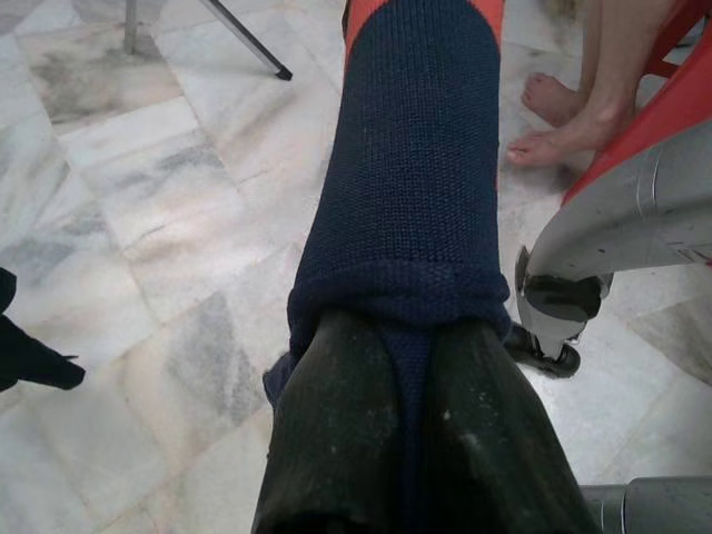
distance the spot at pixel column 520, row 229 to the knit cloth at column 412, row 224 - 35 inches
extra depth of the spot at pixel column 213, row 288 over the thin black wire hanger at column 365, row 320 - not in frame
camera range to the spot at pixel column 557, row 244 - 18 inches
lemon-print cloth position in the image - not in view
